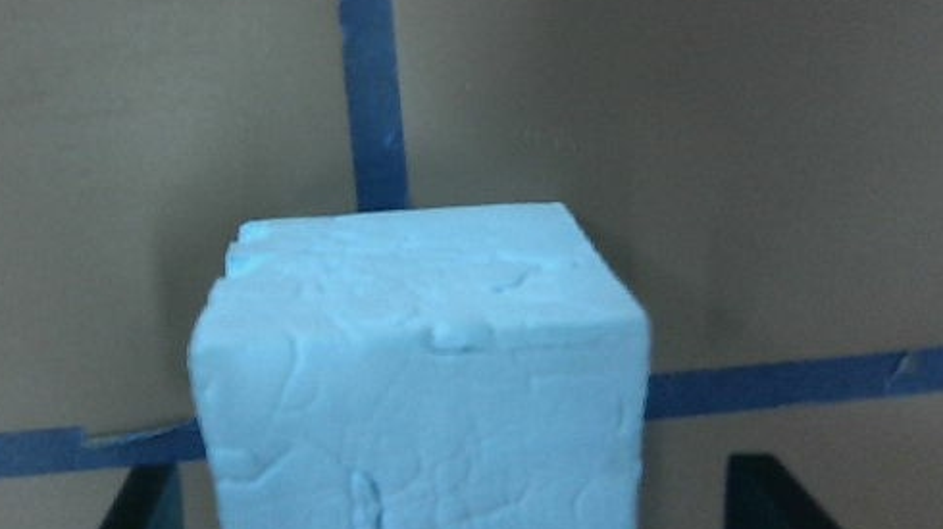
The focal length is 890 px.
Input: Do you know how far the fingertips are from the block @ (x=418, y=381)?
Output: ~55 millimeters
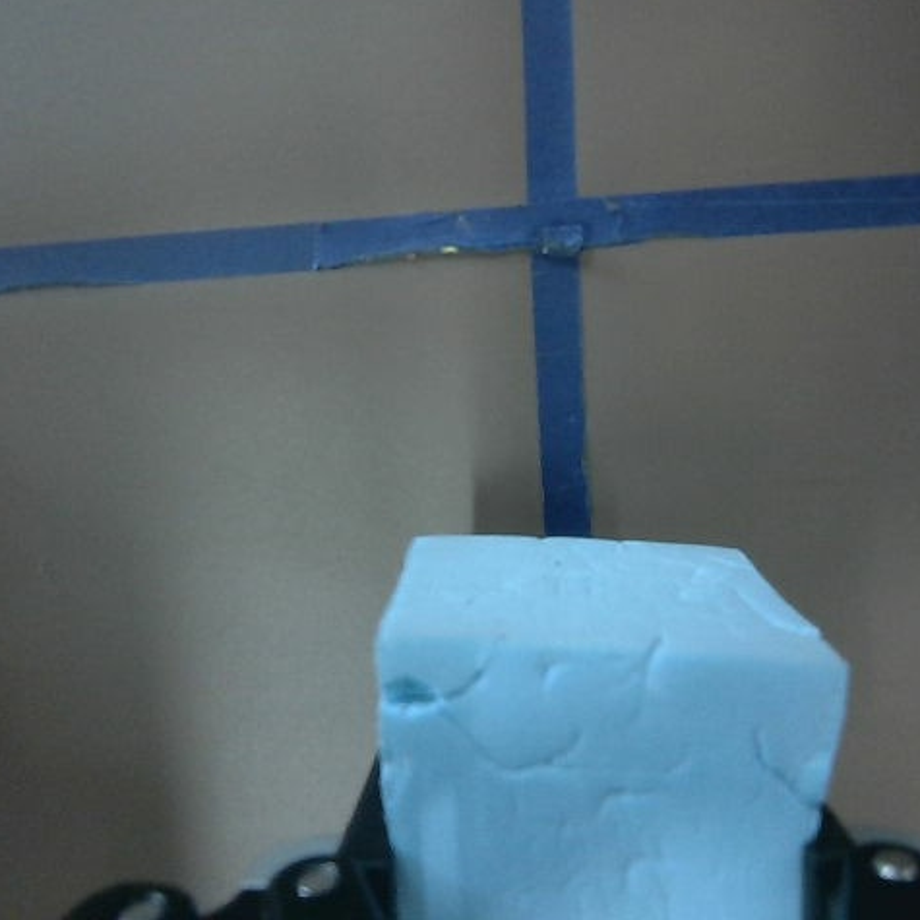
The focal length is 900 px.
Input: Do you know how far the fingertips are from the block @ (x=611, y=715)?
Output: ~57 millimeters
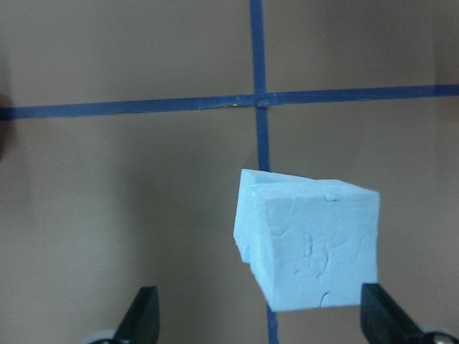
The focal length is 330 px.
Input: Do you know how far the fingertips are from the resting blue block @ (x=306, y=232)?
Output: ~39 millimeters
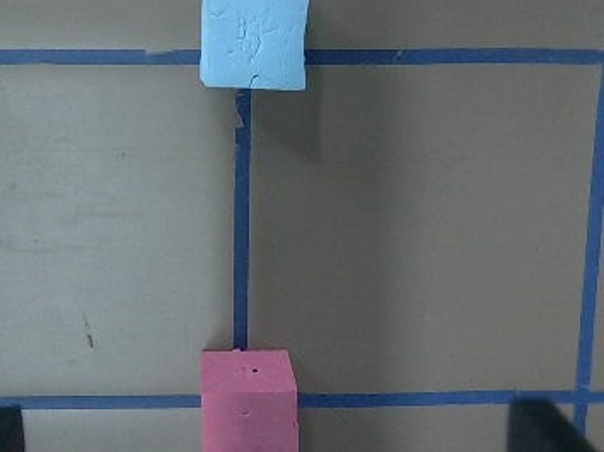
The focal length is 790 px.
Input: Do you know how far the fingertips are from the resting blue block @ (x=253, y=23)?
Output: ~315 millimeters
